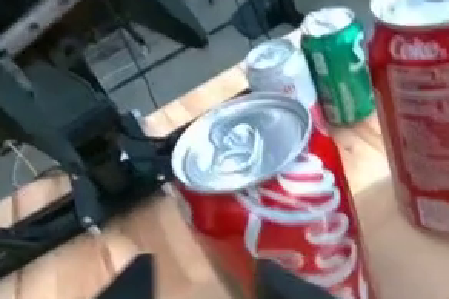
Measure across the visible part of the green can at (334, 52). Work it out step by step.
True size ~ 12.7 cm
Edges: (328, 7), (345, 123)
Size in pixels = sqrt((345 - 328)**2 + (123 - 7)**2) = 117 px
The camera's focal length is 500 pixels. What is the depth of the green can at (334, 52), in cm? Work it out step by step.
Distance from the camera = focal length * true size / size in pixels = 500 * 12.7 / 117 = 54.3 cm
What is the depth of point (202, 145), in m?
0.18
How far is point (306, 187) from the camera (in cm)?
16.3
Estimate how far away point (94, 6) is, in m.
0.25
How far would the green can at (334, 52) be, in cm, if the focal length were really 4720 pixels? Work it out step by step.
Distance from the camera = focal length * true size / size in pixels = 4720 * 12.7 / 117 = 512.3 cm
